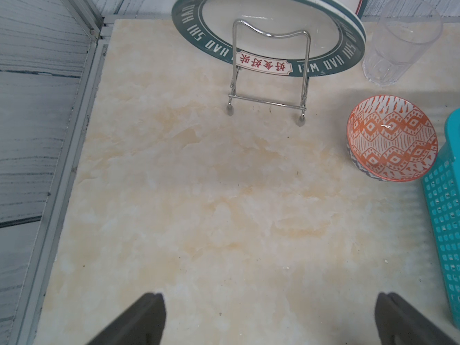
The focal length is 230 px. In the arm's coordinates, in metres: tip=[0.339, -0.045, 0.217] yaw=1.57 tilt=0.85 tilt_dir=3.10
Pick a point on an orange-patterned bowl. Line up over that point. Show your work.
Orange-patterned bowl: at (391, 138)
Where the gripper would land: (257, 277)
Error right in the image ≈ 0.195 m
Error up in the image ≈ 0.174 m
Image right, in the arm's axes = (cos(yaw), sin(yaw)) = (cos(1.57), sin(1.57)) = (0.001, 1.000)
Image up, in the arm's axes = (-sin(yaw), cos(yaw)) = (-1.000, 0.001)
Move = error right · image right + error up · image up = 0.195 · (0.001, 1.000) + 0.174 · (-1.000, 0.001) = (-0.174, 0.195) m
Target = tip + move = (0.339, -0.045) + (-0.174, 0.195) = (0.165, 0.150) m
Distance to move = √((-0.174)² + 0.195²) = 0.261 m
Lined up before the move (within 0.02 m)? 0.261 ≥ 0.02, so no
